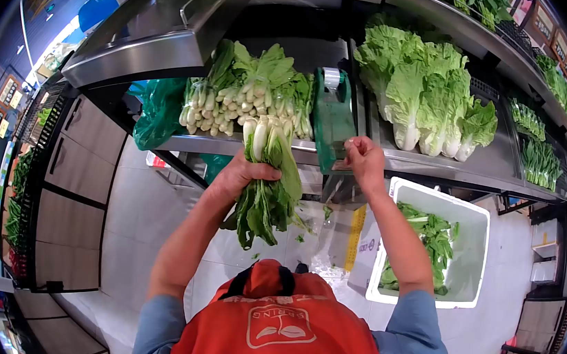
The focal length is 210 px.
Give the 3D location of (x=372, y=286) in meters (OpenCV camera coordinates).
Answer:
(0.292, 0.355, 0.579)

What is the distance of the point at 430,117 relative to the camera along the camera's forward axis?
0.481m

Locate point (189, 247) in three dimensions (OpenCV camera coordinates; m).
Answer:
(-0.155, 0.115, 0.308)

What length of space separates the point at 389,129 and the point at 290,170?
443mm

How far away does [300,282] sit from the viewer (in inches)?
17.64

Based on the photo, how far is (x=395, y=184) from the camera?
68.4 centimetres

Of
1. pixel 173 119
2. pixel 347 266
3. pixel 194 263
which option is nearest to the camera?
pixel 194 263

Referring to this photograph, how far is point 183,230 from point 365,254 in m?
0.661

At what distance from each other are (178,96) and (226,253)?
1.026m

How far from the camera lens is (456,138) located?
0.524 m

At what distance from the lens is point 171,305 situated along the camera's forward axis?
0.762 feet

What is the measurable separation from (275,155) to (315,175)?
1127 millimetres

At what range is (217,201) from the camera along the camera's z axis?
0.327 m

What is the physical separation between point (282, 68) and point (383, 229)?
18.21 inches

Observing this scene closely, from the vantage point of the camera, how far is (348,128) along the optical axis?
541 mm

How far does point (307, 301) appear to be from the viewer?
0.912 feet

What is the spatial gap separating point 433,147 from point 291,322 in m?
0.624

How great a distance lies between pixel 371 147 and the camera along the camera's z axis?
0.380 metres

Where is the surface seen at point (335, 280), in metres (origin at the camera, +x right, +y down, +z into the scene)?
(0.334, 0.655, 1.200)

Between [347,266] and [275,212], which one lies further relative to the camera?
[347,266]

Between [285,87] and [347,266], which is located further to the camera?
[347,266]

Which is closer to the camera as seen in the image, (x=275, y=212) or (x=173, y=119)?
(x=275, y=212)

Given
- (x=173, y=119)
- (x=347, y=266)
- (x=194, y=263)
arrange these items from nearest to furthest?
(x=194, y=263) < (x=173, y=119) < (x=347, y=266)
